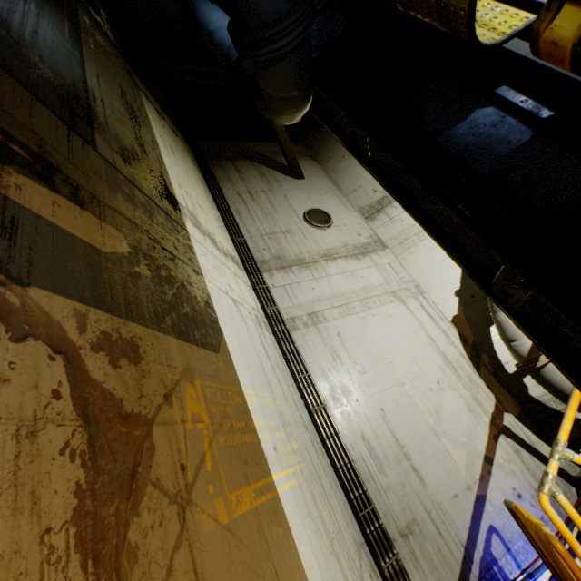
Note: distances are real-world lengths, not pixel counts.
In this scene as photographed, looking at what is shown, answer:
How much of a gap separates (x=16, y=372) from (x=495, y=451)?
6397mm

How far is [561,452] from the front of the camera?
2867 millimetres

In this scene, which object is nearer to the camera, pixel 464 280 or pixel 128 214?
pixel 128 214

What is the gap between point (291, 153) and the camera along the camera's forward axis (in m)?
8.17

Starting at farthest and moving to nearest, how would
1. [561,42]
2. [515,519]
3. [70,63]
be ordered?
[515,519]
[70,63]
[561,42]

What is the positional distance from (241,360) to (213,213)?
424cm

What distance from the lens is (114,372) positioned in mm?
1600

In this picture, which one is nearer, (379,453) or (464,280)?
(379,453)

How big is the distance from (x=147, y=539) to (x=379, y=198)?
884 centimetres

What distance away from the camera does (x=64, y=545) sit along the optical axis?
3.29ft

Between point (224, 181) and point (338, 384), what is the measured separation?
618 cm

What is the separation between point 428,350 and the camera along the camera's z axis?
596cm

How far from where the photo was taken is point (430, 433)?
4.88 meters

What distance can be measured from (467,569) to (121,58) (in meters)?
11.3

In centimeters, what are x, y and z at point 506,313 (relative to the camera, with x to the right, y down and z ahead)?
(121, 13, 162)

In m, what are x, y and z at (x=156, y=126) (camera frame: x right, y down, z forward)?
(-2.80, -3.43, 6.07)

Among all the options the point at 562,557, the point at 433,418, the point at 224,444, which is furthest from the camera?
the point at 433,418

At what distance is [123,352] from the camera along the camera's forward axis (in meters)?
1.74

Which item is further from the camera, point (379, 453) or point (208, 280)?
point (379, 453)

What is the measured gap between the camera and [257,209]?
7633 mm

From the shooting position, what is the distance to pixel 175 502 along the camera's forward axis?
1498 mm

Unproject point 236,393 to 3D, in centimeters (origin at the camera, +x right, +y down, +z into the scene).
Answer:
(-51, 98, 277)

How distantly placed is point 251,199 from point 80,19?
448 centimetres
